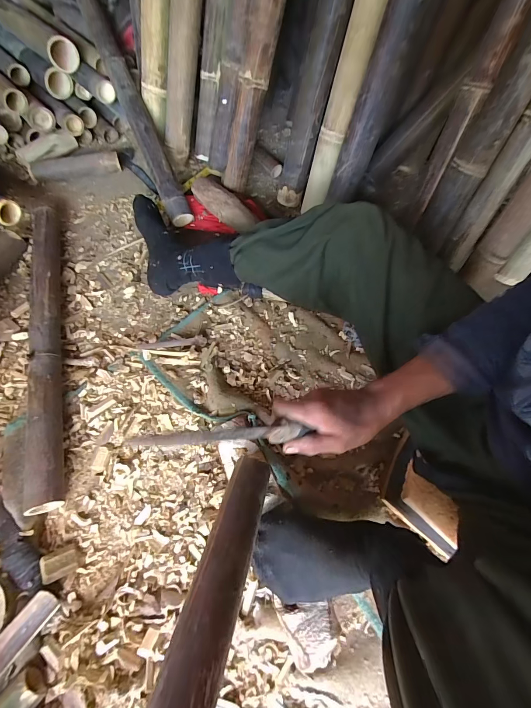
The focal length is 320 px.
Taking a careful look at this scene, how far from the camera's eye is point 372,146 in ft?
2.088

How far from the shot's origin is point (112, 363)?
0.640 metres

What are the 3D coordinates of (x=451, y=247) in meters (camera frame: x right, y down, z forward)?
(0.386, -0.226, 0.654)

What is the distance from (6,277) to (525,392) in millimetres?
954

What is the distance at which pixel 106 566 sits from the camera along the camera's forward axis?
51.2 centimetres

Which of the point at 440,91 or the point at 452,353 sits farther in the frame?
the point at 440,91

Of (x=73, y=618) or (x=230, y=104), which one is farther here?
(x=230, y=104)

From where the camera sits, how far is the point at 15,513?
0.511m

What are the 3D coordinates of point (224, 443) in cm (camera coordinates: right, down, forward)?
(-6.7, 14.3, 54.5)

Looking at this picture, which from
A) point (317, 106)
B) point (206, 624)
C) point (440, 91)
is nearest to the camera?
point (206, 624)

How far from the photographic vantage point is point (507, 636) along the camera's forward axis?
15.1 centimetres

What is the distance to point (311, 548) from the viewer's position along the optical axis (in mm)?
438

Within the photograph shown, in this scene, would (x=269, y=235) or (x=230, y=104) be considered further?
(x=230, y=104)

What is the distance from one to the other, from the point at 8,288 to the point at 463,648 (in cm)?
91.1

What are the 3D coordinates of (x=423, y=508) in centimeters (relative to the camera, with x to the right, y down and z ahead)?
(21.9, 21.0, 46.5)

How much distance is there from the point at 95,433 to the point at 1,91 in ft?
2.900

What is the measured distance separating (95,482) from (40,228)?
56.5cm

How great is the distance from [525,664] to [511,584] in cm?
4.1

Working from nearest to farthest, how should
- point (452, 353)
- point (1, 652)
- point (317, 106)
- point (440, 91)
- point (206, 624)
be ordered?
point (206, 624) → point (452, 353) → point (1, 652) → point (317, 106) → point (440, 91)

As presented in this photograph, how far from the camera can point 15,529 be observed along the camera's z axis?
0.503 m

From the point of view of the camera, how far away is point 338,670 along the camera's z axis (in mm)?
465

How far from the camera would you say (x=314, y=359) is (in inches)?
26.29

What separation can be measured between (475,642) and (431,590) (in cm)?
7.0
